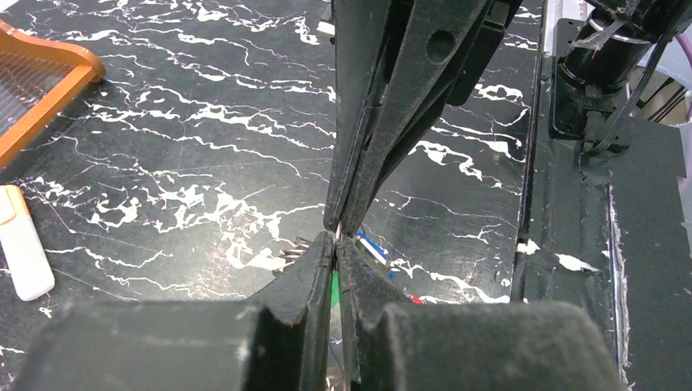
distance from camera to pixel column 191, row 212? Give it in inches. A rough figure will do. Just the number. 12
distance from camera to pixel column 585, row 239? Give it in inches. A rough figure will do. Just the number. 11
distance from camera to pixel column 358, row 103? Give it in inches. A rough figure will do. Just the number. 5
distance from camera to pixel column 204, row 374? Give it in inches. A rough figure will do. Just the number. 1
